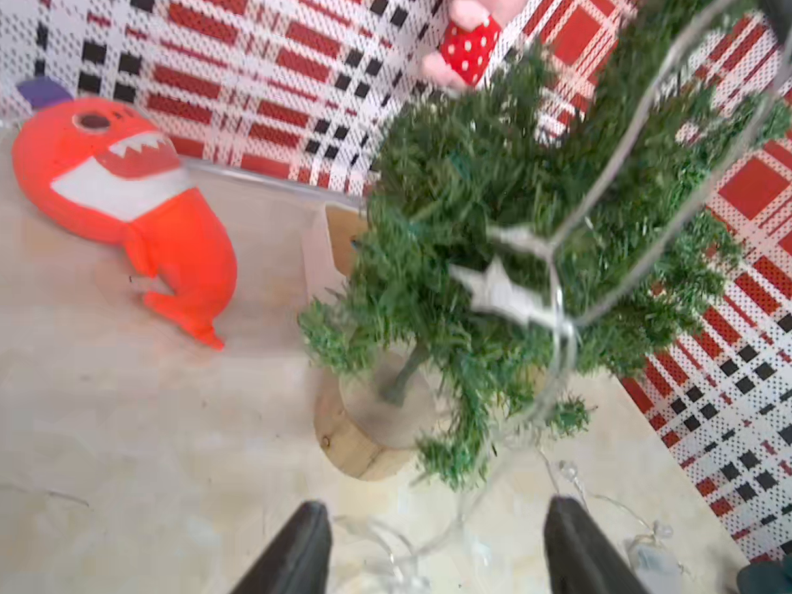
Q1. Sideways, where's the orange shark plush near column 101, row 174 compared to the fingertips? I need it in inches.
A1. Left: 9.7 in

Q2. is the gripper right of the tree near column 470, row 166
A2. No

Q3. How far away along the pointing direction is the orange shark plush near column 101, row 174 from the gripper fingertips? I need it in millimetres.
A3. 259 mm

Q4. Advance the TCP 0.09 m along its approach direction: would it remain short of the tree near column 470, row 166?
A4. Yes

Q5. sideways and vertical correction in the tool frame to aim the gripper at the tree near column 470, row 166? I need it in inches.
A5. Right: 0.7 in, then up: 1.3 in

